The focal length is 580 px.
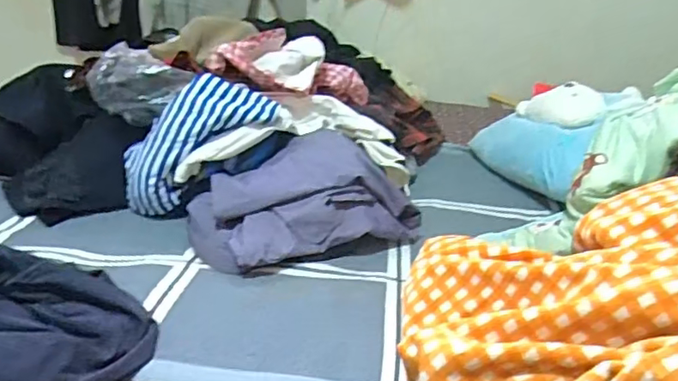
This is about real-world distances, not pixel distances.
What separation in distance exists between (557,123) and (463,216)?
26.3 cm

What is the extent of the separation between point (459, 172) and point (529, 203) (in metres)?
0.176

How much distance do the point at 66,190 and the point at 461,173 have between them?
0.813m

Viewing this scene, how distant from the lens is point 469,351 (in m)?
0.577

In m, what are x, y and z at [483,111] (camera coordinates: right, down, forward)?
(0.408, -0.224, 1.631)

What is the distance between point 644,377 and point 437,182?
808mm

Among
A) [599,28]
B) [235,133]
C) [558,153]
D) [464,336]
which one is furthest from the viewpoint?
[599,28]

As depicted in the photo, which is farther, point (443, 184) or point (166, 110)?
point (443, 184)

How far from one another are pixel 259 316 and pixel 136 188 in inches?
15.80

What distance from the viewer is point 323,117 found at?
3.591ft

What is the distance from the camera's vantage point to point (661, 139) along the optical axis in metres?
0.846

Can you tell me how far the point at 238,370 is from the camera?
0.700m

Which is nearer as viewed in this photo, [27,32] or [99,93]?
[99,93]

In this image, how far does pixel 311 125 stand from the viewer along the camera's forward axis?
108.7 cm

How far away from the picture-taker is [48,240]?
3.242 ft

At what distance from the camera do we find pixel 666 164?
0.836 metres

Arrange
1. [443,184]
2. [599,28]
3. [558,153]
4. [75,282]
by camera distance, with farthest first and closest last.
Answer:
1. [599,28]
2. [443,184]
3. [558,153]
4. [75,282]

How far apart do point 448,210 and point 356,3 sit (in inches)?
29.64

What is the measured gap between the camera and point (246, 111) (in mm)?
1011

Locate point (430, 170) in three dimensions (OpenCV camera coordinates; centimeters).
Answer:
(20.8, -4.6, 131.4)

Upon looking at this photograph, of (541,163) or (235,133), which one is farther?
(541,163)

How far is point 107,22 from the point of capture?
1698 mm

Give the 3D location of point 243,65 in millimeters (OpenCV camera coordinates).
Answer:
(-174, -227, 1052)
